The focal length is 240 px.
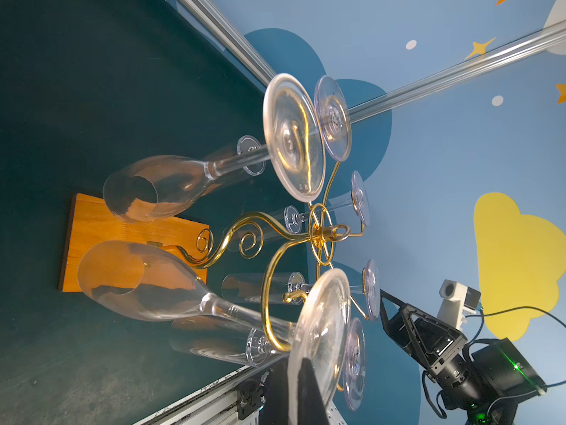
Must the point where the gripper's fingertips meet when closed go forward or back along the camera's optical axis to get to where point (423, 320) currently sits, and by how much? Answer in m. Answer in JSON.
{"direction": "forward", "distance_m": 0.247}

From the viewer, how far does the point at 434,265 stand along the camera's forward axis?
67.7cm

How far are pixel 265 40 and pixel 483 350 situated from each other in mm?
734

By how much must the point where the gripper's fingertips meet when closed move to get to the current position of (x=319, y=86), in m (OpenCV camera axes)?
(0.030, -0.160, 0.127)

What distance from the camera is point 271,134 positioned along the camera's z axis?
0.132 metres

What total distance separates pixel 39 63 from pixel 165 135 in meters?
0.167

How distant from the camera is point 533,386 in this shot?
303 mm

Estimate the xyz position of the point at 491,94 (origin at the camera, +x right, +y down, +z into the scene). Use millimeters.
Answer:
(565, -295, 659)

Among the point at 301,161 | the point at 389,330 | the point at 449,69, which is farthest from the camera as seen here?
the point at 449,69

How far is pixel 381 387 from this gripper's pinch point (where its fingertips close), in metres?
0.833

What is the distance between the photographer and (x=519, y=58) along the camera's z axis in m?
0.631

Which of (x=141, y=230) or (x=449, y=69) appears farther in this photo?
(x=449, y=69)

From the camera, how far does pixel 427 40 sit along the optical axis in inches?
24.55

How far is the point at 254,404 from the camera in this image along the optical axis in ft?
1.702

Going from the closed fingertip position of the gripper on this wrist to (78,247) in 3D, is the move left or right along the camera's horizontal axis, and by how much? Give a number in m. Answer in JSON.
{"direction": "left", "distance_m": 0.266}

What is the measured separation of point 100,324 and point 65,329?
0.123 ft

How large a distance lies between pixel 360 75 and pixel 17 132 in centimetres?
74.2

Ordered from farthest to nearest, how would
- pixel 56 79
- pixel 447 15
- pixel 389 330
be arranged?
pixel 447 15 → pixel 389 330 → pixel 56 79

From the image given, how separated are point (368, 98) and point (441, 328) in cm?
71.5

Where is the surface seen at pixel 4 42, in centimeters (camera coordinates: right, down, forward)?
(-33.2, -18.9, 31.7)

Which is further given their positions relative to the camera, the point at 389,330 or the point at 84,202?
the point at 389,330

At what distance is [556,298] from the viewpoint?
527 millimetres

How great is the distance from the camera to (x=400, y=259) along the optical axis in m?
0.731

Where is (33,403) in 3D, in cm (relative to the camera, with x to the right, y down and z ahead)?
(-29.1, 20.6, 26.4)

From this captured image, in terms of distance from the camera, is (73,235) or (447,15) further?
(447,15)

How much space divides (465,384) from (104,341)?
21.37 inches

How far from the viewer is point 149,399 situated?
0.360m
